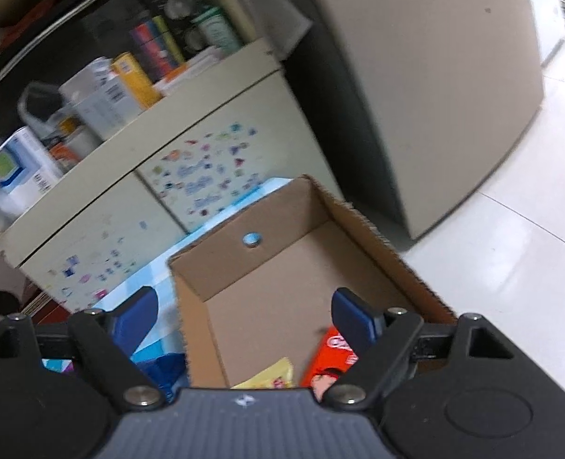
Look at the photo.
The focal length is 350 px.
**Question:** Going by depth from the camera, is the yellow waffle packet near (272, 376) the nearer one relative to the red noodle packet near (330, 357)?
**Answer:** No

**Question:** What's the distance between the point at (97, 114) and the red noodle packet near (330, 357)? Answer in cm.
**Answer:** Roughly 40 centimeters in a straight line.

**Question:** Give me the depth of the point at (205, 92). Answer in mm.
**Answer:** The camera is 452 millimeters from the point at (205, 92).

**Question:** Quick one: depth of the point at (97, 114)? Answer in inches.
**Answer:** Estimated at 16 inches.

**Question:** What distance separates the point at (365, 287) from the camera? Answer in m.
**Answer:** It's roughly 0.32 meters from the lens.

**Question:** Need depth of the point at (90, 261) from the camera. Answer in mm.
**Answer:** It's 492 millimeters away.

